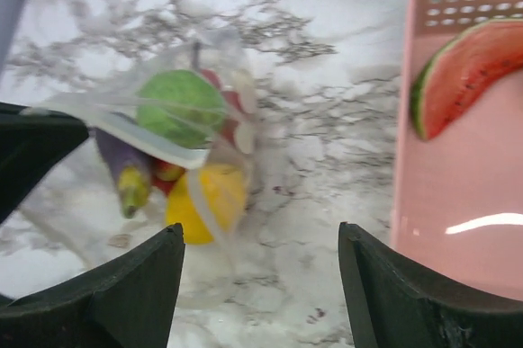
Question: Which side border of the image, left or right, has less space between it and the green fruit at [182, 86]?
Answer: left

Question: If the camera pans steadily, which direction, right or left, keeps the green fruit at [182, 86] in view the longest?
Answer: left

Question: Suppose the lens faces south horizontally: is the pink basket at [478, 207] more to the east or west of the image centre?
Answer: west

Question: Pushing it toward the image centre, which direction does the pink basket at [478, 207] go: right or left?
Answer: left

